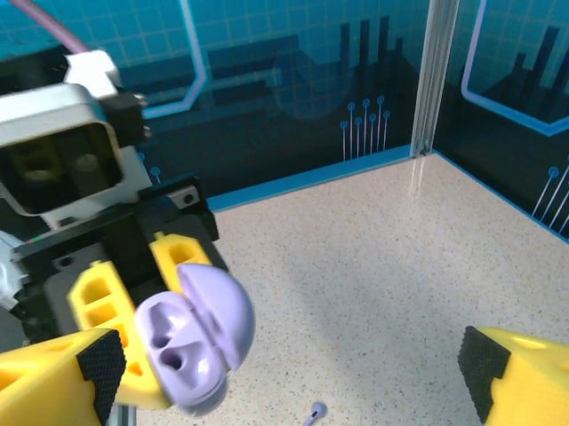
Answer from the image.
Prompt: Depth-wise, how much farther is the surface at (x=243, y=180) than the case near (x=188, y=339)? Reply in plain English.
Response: Looks like 68.4 cm.

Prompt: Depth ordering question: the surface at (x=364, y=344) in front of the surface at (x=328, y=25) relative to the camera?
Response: Yes

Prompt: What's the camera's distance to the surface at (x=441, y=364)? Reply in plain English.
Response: About 44.0 cm from the camera.

